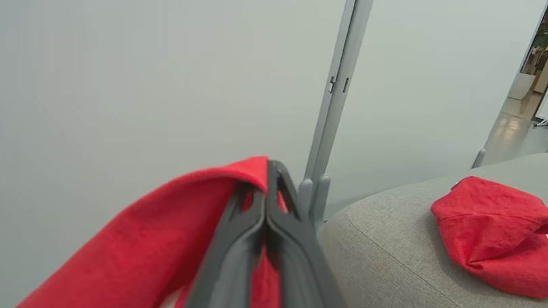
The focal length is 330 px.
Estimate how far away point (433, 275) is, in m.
0.43
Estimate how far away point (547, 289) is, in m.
0.37
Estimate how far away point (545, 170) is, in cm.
79.7
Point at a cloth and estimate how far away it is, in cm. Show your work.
Location: (498, 223)
Opposite edges: (482, 178), (527, 296)
Size in pixels = √((527 - 482)² + (296 - 178)²) = 126 px
Real size ≈ 16.2 cm
Distance = focal length · real size / size in pixels = 330 · 16.2 / 126 = 42.4 cm
